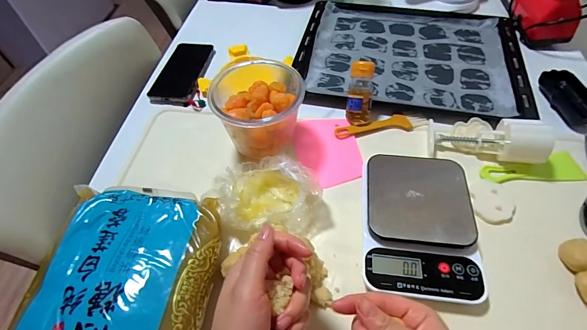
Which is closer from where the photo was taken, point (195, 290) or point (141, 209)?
point (195, 290)

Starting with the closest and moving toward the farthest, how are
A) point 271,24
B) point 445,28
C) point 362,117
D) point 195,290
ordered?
point 195,290
point 362,117
point 445,28
point 271,24

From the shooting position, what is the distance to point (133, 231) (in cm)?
36.2

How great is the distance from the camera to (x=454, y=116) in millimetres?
500

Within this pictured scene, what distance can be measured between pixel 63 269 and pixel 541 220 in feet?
1.852

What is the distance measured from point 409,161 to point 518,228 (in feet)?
0.508

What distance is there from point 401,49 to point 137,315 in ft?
1.982

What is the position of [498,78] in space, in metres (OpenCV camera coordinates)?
(0.351, -0.147, 0.551)

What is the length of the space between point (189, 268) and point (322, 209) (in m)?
0.179

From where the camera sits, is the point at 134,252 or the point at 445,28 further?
the point at 445,28

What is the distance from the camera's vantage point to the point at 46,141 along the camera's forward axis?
1.424 feet

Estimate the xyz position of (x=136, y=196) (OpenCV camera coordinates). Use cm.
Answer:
(-19.6, 3.9, 40.0)

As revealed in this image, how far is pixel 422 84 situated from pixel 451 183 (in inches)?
9.03

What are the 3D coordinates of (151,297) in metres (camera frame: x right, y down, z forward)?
(-0.142, 0.133, 0.320)

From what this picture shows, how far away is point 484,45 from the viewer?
24.29 inches

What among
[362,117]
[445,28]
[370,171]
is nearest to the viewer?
[370,171]

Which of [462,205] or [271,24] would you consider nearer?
[462,205]

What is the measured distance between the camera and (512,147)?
0.428 meters

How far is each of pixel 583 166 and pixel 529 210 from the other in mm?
121

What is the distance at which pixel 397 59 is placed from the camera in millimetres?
608

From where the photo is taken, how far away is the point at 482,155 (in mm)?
463

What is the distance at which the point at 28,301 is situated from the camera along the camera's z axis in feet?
1.117

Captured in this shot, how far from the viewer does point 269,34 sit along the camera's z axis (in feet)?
2.444
